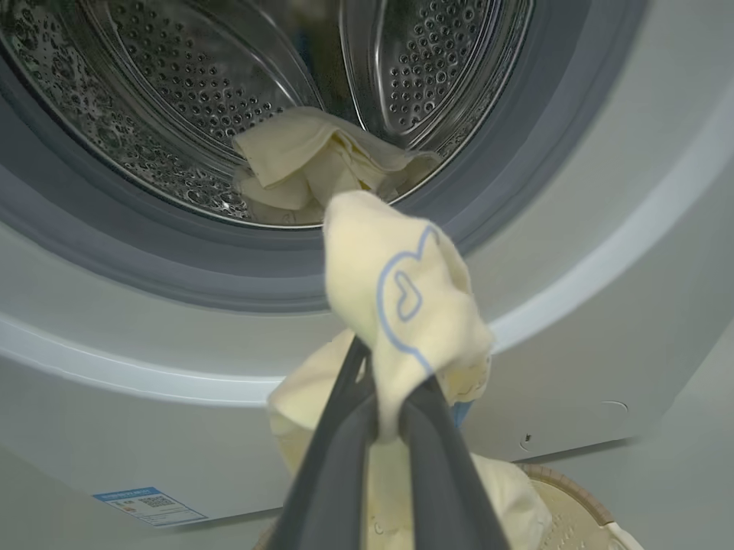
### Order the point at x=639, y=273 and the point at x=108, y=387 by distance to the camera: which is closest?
the point at x=639, y=273

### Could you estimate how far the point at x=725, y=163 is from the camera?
0.146 metres

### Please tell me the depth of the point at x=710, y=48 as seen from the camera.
0.122 metres

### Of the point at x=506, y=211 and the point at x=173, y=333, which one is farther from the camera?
the point at x=173, y=333

